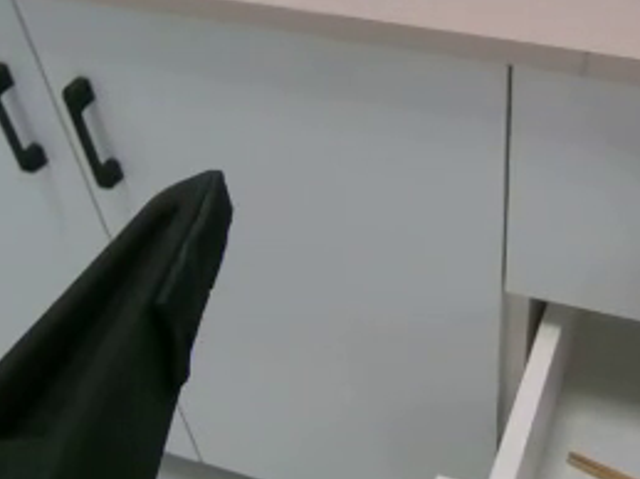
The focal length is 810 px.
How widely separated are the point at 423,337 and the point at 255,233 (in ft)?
0.554

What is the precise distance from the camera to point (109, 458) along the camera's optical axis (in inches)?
3.67

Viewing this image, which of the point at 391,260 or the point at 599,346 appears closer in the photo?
the point at 391,260

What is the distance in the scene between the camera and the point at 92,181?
0.760 m

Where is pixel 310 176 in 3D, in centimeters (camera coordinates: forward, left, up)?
(64.3, 0.5, 4.9)

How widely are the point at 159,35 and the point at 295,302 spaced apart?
10.20 inches

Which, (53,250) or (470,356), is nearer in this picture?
(470,356)

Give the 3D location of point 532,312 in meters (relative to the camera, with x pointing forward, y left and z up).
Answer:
(0.659, -0.177, -0.061)

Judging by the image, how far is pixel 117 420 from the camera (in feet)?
0.314

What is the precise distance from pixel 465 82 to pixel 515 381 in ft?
1.009

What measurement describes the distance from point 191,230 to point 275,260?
0.606 metres

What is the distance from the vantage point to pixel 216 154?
26.45 inches

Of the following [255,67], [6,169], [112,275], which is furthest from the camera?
[6,169]

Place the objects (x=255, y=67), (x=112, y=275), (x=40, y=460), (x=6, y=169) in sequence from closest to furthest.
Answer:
(x=40, y=460) < (x=112, y=275) < (x=255, y=67) < (x=6, y=169)

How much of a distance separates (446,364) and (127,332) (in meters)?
0.643

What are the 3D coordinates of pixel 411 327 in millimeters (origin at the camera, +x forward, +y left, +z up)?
(706, -81, -76)

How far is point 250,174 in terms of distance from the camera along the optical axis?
669 millimetres

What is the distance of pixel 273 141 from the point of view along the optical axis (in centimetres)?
63.6

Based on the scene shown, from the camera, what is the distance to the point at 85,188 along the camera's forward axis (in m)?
0.773

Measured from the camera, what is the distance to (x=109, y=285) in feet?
0.352

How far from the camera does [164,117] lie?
0.670 meters

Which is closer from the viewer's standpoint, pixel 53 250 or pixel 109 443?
pixel 109 443

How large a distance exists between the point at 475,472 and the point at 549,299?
269 millimetres
